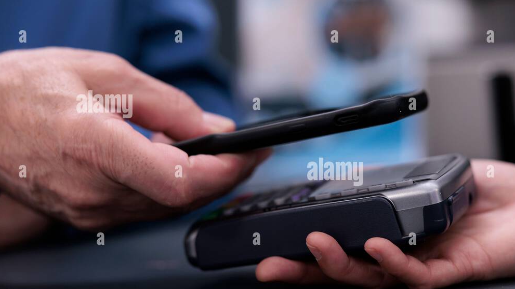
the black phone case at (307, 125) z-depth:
0.449 meters
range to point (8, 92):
0.505 meters
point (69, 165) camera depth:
0.495 meters
